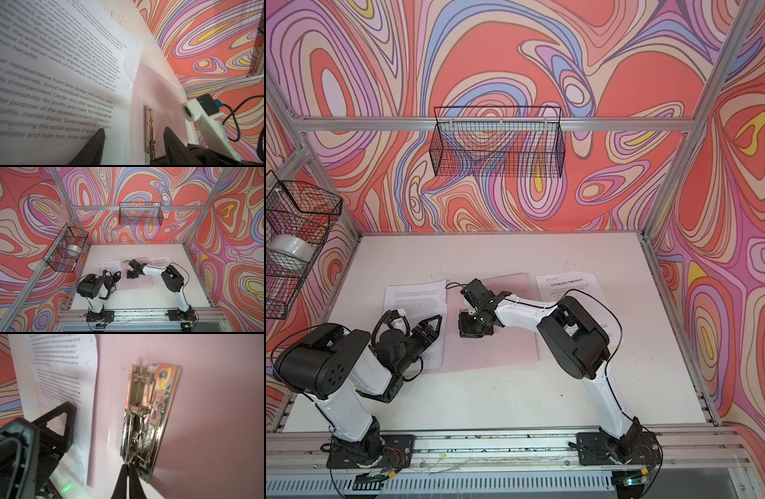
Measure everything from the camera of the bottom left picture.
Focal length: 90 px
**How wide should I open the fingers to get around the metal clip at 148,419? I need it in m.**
0.034 metres

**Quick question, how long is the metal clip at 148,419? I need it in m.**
0.086 metres

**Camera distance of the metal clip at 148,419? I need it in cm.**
7.4 centimetres

